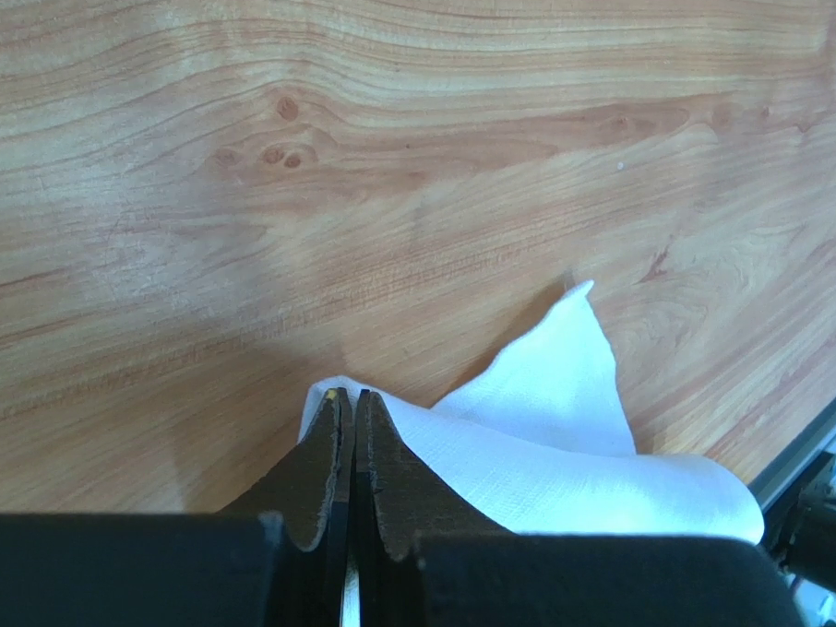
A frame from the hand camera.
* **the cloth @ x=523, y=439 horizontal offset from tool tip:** Right: 0.057 metres.
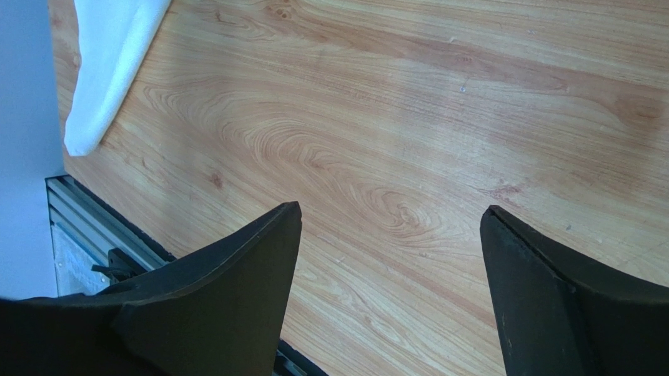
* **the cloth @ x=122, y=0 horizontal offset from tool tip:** Left: 0.265 metres.
